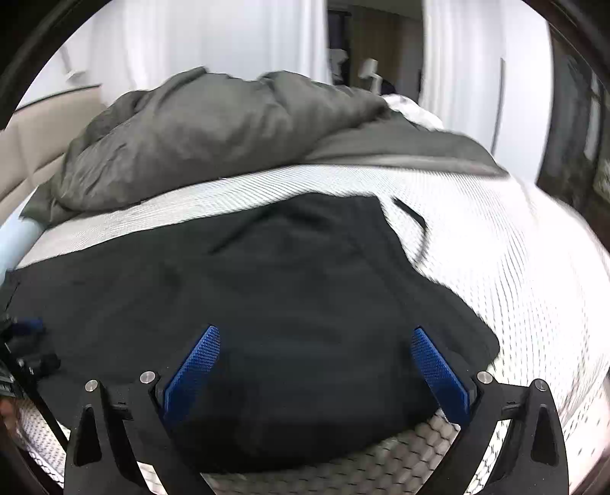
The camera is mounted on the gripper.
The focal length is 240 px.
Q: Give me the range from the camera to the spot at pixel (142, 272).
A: 216 mm
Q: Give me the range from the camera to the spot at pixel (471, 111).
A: 1205 mm
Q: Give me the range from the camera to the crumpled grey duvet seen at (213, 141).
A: 440 mm
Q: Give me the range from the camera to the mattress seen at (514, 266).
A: 209 mm
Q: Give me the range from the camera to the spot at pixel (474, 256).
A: 225 mm
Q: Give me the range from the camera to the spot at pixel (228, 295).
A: 175 mm
